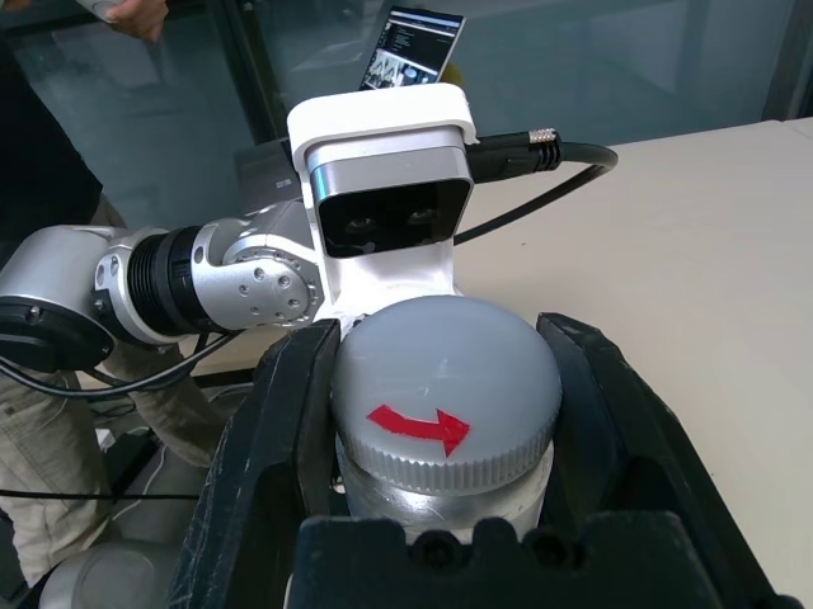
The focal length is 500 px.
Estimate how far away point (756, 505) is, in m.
0.277
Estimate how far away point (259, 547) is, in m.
0.071
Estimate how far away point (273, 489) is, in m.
0.075
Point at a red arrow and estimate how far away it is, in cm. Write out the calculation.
Pixel: (450, 430)
Endpoints: (380, 406), (462, 441)
Span in pixels = sqrt((462 - 380)^2 + (441 - 406)^2) = 89 px
Actual span: about 1.7 cm
Distance from the camera = focal length * actual span / span in pixels = 500 * 1.7 / 89 = 9.6 cm
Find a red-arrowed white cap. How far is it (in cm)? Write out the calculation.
Pixel: (447, 387)
Endpoints: (333, 395), (560, 395)
Span in pixels = 560 - 333 = 227 px
Actual span: about 4.7 cm
Distance from the camera = focal length * actual span / span in pixels = 500 * 4.7 / 227 = 10.4 cm
